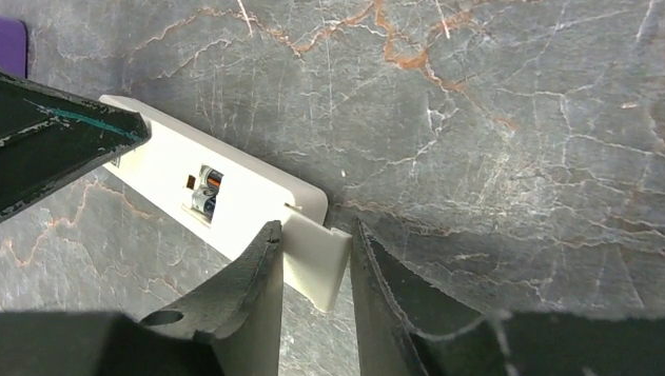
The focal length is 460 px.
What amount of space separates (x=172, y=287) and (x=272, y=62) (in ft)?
0.42

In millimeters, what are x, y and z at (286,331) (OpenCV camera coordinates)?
(-19, 57, 183)

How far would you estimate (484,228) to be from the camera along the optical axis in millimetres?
133

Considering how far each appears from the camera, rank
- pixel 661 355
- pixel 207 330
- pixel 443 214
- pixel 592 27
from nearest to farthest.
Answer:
pixel 661 355 < pixel 207 330 < pixel 592 27 < pixel 443 214

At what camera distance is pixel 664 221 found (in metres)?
0.11

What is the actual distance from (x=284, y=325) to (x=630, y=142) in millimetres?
135

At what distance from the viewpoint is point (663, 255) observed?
10.7 cm

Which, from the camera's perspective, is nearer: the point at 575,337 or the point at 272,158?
the point at 575,337

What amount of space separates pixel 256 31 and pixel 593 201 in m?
0.14

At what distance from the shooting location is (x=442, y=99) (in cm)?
13.9

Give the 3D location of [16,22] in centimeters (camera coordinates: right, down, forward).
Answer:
(-25.0, -13.1, 34.9)

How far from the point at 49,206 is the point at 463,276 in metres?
0.32

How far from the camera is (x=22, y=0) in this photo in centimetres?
35.9

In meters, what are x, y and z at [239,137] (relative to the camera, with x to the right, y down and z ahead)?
(-0.040, -0.022, 0.197)

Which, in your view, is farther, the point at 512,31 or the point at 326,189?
the point at 326,189

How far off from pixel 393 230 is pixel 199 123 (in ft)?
0.37

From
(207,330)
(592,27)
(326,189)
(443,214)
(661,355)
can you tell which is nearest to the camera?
(661,355)

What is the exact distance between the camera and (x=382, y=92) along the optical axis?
0.15m

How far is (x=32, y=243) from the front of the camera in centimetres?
35.5

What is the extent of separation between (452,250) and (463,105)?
1.71 inches

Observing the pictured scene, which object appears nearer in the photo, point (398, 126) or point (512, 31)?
point (512, 31)

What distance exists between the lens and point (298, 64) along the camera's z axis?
175 millimetres

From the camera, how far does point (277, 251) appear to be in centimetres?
11.6
